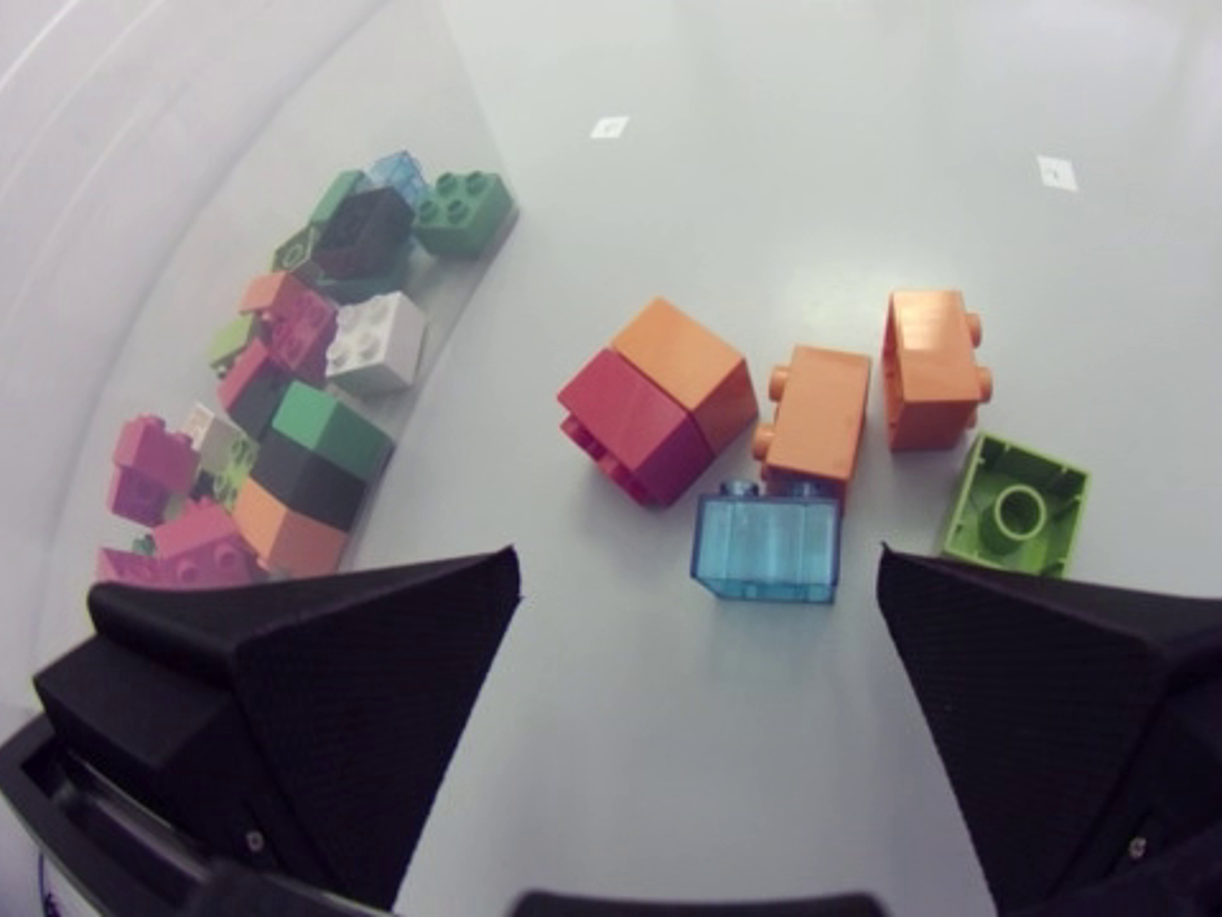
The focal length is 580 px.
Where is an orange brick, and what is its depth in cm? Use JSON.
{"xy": [673, 347], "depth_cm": 14.4}
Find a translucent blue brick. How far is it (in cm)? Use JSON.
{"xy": [767, 536], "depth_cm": 12.1}
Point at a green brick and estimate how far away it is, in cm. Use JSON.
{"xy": [1022, 492], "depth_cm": 12.0}
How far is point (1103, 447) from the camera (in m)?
0.14
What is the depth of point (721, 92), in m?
0.24
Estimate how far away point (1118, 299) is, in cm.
15.4
